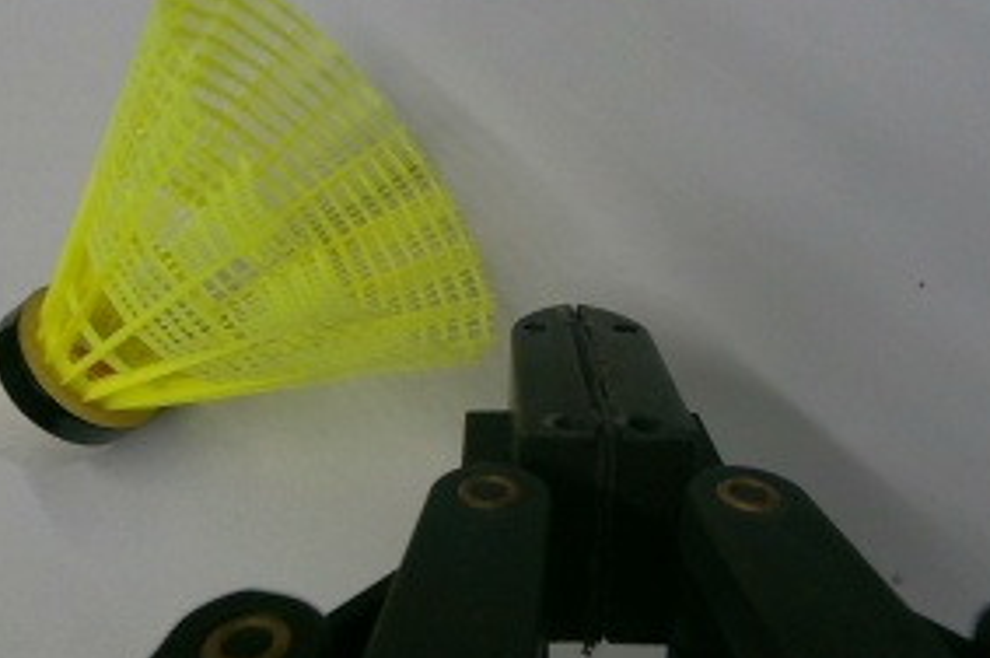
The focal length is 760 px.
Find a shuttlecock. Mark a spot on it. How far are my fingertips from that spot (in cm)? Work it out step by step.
Where the fingertips would meet: at (555, 355), depth ≈ 11.2 cm
Shuttlecock: at (169, 302), depth ≈ 9.5 cm
Ahead = object depth − fingertip depth = 9.5 − 11.2 = -1.7 cm
Right of the fingertips ≈ -5.0 cm
Down from the fingertips ≈ -0.8 cm
Total distance = √(ahead² + right² + down²) = √((-1.7)² + (-5.0)² + (-0.8)²) = 5.3 cm
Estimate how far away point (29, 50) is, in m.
0.17
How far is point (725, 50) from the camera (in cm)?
13.7
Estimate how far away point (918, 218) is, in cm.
12.0
